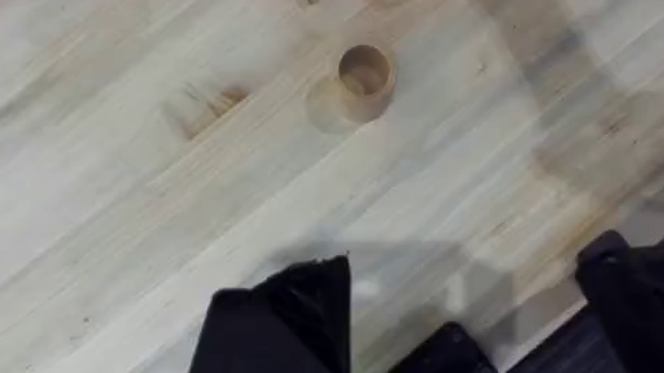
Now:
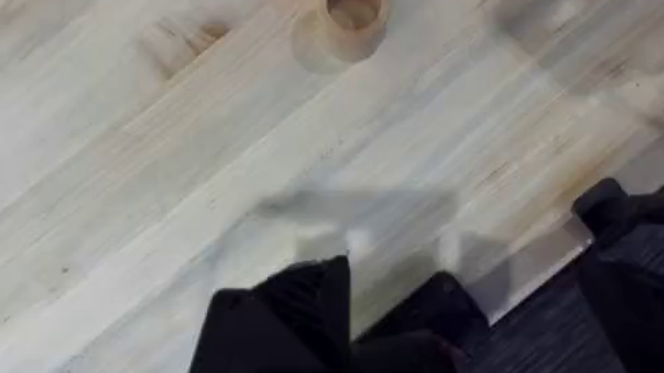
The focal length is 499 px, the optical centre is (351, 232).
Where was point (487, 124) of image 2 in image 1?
[491, 179]
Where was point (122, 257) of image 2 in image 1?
[141, 307]
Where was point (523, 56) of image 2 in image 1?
[523, 118]
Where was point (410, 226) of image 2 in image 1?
[419, 278]
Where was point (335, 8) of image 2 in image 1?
[346, 75]
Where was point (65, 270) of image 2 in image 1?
[86, 320]
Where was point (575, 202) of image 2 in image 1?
[579, 254]
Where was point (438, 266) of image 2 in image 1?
[447, 316]
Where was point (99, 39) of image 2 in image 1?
[128, 103]
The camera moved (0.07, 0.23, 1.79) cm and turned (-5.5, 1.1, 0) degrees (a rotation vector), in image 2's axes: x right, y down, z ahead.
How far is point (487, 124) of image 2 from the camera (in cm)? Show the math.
Same point in image 1: (491, 179)
Lens distortion: small
With the camera's turn undone = (491, 179) rotated by (5.5, -1.1, 0) degrees = (483, 130)
Disparity in y = 130 - 124 = 6 px, too small to triangulate
Estimated depth ≈ 45.8 cm
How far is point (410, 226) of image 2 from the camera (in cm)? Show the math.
Same point in image 1: (419, 278)
Lens distortion: small
With the camera's turn undone = (419, 278) rotated by (5.5, -1.1, 0) degrees = (409, 230)
Disparity in y = 230 - 226 = 4 px, too small to triangulate
Estimated depth ≈ 45.8 cm
